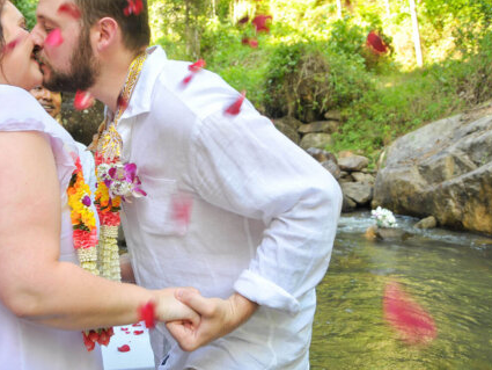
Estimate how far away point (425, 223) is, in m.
8.266
